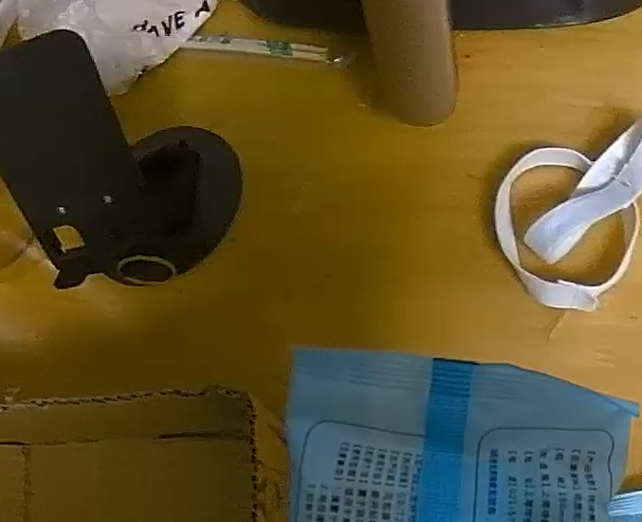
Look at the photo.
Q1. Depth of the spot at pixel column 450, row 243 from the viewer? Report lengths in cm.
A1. 31.6cm

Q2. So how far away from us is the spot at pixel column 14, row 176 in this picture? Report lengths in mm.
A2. 287mm

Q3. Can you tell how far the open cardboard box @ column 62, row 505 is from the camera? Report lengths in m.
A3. 0.315m

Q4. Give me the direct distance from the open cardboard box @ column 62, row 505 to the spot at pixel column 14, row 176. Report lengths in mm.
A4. 156mm

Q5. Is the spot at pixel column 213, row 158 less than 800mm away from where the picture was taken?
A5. yep

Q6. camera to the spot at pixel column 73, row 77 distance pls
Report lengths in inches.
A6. 10.0in

